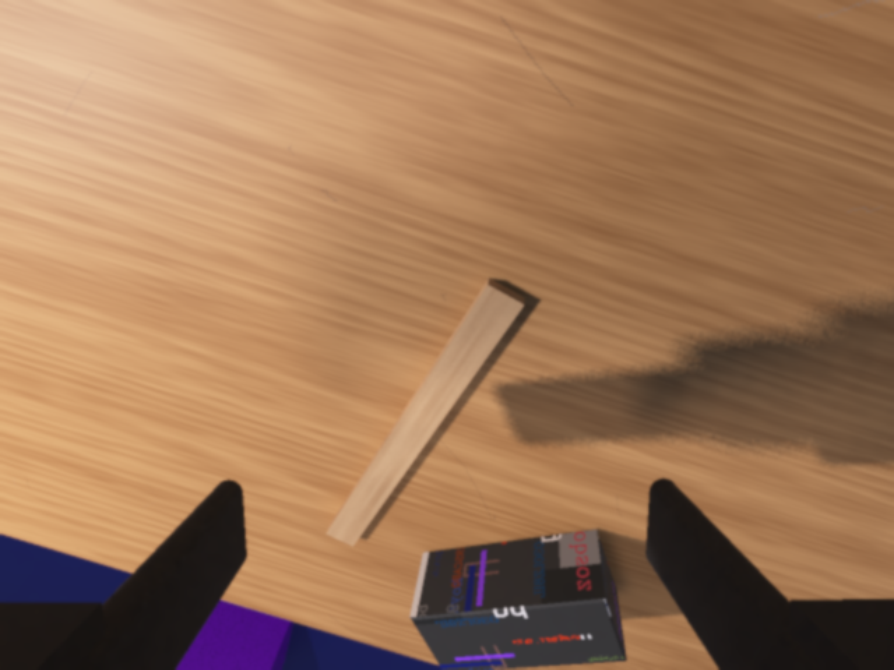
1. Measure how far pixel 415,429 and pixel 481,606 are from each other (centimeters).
7.4 cm
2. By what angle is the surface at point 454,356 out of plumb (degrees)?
90 degrees
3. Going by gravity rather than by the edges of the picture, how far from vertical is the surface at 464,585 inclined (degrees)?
0 degrees
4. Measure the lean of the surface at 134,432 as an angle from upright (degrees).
90 degrees
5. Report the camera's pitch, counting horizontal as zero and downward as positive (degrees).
59 degrees
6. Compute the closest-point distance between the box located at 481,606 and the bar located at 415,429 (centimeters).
2.9 cm
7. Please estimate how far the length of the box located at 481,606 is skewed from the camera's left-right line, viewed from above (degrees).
21 degrees
